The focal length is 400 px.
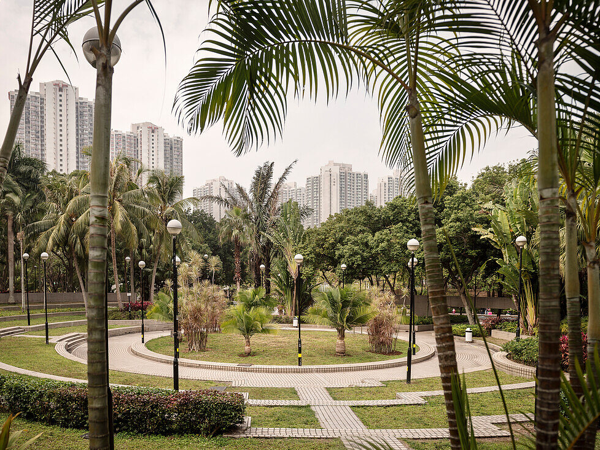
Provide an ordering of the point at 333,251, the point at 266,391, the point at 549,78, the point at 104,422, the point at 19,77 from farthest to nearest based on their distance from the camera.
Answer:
the point at 333,251 > the point at 266,391 > the point at 19,77 > the point at 104,422 > the point at 549,78

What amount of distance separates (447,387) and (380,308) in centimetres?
1405

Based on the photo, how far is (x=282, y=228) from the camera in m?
27.9

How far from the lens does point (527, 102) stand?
8.66 feet

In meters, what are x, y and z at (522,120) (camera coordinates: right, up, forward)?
(1.48, 0.70, 2.72)

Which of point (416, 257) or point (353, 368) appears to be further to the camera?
point (416, 257)

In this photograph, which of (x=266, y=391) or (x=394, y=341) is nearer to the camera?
(x=266, y=391)

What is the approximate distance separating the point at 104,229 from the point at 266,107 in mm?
1337

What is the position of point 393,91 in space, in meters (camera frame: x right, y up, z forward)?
(0.73, 1.04, 3.16)

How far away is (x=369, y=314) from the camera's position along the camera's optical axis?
48.4 ft

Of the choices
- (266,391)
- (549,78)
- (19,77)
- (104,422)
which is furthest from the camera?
(266,391)

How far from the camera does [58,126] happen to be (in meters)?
60.1

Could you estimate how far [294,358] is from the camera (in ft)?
48.1

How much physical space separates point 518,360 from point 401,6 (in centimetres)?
1401

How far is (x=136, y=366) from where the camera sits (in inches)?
517

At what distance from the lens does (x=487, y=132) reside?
3.18 meters

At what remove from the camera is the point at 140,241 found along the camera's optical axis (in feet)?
93.9

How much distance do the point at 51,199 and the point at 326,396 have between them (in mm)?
25928

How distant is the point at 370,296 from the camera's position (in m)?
16.0

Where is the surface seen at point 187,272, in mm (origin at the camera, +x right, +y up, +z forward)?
(-5824, -2484, 20630)

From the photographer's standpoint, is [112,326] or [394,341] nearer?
[394,341]

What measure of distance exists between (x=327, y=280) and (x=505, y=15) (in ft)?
89.8

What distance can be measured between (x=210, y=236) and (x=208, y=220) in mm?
3844
